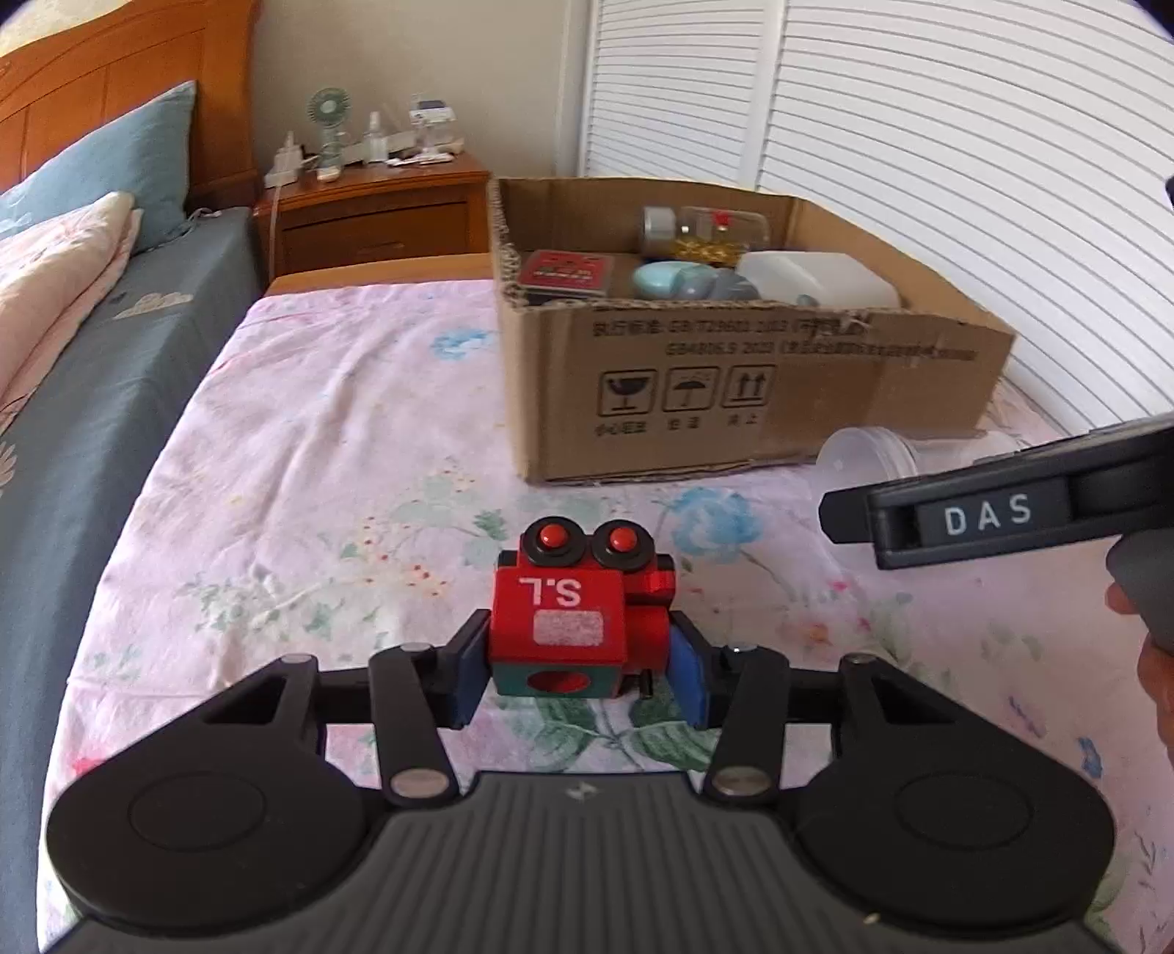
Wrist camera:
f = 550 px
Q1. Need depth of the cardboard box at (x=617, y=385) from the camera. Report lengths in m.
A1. 0.187 m.

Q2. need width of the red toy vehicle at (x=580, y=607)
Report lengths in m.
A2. 0.047 m.

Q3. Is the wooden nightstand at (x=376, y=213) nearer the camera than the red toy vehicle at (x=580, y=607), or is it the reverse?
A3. The red toy vehicle.

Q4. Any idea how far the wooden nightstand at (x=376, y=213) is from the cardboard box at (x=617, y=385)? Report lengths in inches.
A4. 38.5 in.

